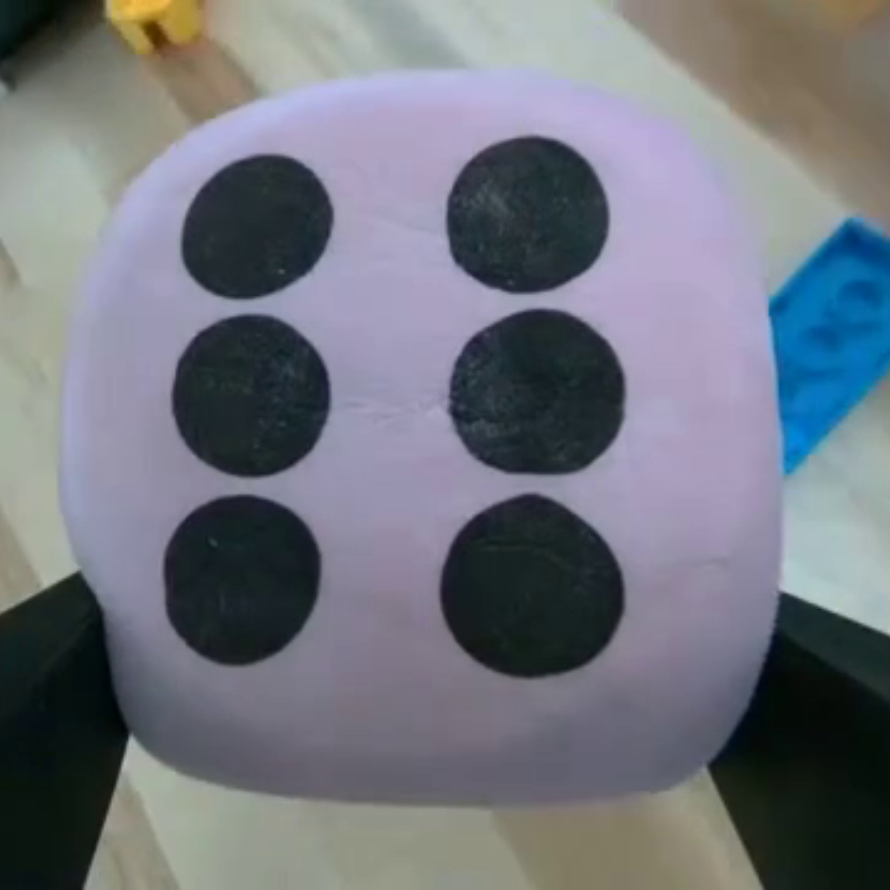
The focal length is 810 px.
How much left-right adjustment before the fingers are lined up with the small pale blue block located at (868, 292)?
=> I'd say 12.4 centimeters to the right.
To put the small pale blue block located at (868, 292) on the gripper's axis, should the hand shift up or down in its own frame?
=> Shift up.
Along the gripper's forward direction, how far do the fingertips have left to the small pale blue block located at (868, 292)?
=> That'd be 10.8 centimeters.
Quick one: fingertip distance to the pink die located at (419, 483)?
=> Estimated at 3.3 centimeters.
